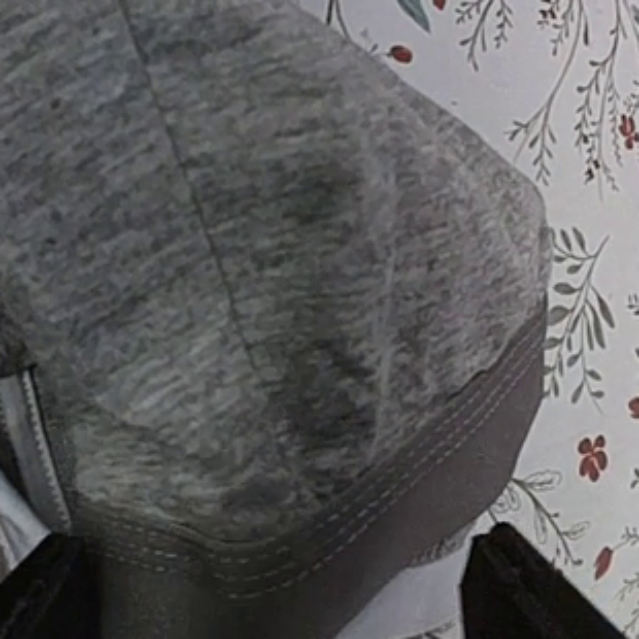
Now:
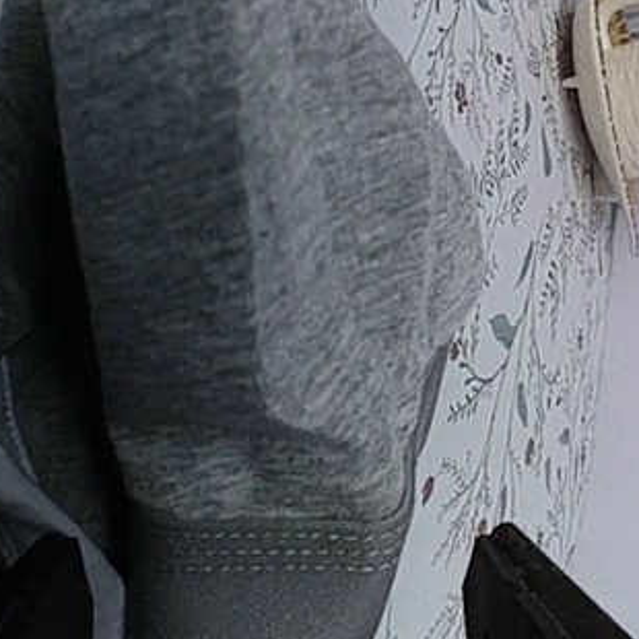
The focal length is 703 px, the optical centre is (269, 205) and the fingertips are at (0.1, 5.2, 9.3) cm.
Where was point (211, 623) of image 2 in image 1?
[142, 624]
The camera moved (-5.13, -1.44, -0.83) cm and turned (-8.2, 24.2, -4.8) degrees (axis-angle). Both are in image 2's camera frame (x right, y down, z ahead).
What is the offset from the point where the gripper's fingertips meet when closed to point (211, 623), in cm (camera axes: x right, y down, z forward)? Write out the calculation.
In image 1: (142, 624)
Lens distortion: large, but it mostly cancels out here
Corrected for the turn = (142, 624) rotated by (8.2, -24.2, 4.8) degrees = (-225, 536)
Parallax in x = -225 − 211 = -436 px
Pixels from centre = -225 − 269 = -494 px
Depth = (focal length × move right − pixels from centre × move ahead) ÷ parallax = (703 × (-5.13) − (-494) × (-0.83)) ÷ (-436) = (-3606.39 − 410.02) ÷ (-436) = -4016.41 ÷ (-436) = 9.2 cm
Right of the camera ≈ -0.9 cm
Down from the camera ≈ 6.3 cm
Offset = (right, down, depth) − fingertips = (-0.9, 6.3, 9.2) − (0.1, 5.2, 9.3) = (-1.0, 1.1, -0.1) cm
Would closing now pinch that exact spot? yes
